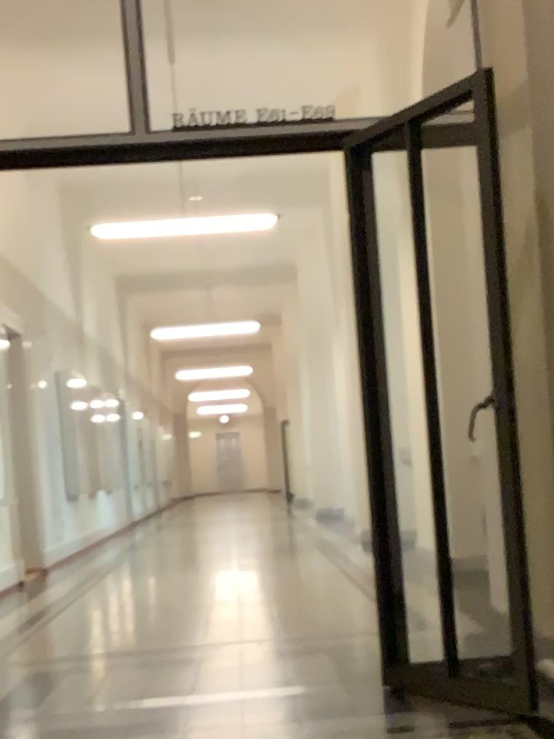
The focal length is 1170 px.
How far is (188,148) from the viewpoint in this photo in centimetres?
467

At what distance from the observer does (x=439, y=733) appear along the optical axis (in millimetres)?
3560

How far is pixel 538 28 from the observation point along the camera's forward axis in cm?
416

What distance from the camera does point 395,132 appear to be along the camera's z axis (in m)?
4.38

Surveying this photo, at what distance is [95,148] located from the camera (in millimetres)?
4669

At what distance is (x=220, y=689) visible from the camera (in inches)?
172

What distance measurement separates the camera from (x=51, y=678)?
4.76 meters

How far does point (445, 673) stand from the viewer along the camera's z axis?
4.16 m

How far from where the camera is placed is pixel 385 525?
14.9ft
